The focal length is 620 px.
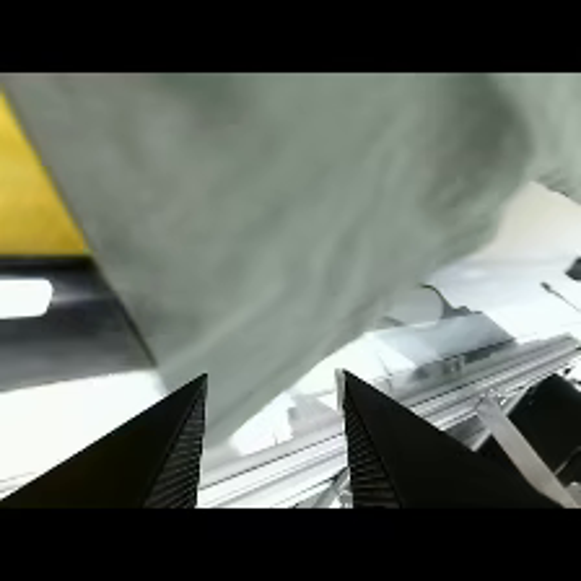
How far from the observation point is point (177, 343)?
0.26 m

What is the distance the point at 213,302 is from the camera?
25.2cm

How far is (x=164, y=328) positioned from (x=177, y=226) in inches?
1.89

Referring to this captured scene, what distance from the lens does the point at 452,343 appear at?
1.547 ft

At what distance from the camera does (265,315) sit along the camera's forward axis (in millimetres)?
278

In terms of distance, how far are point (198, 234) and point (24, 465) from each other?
4.68 inches

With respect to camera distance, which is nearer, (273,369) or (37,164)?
(37,164)

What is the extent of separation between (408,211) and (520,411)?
0.43 metres

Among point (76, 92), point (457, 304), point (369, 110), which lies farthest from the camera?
point (457, 304)

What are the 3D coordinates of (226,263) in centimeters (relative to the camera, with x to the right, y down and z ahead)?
(-1.7, -1.5, 24.5)

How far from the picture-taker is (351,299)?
13.02 inches

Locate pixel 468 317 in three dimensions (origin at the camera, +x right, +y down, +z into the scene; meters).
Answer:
(0.145, 0.013, 0.457)

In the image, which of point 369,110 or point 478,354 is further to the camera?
point 478,354

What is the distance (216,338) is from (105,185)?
9.8 cm

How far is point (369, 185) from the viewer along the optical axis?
276mm

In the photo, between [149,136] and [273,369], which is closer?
[149,136]

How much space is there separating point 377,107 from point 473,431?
43.8 centimetres

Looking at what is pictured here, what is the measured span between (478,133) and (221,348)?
16.5 centimetres

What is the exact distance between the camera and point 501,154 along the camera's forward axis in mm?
334

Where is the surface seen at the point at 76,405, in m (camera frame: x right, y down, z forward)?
(-0.077, 0.042, 0.246)

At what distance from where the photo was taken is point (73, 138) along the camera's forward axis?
0.17 metres

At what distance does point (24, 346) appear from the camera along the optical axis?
0.21 metres

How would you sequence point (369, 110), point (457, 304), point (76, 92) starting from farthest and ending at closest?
point (457, 304), point (369, 110), point (76, 92)
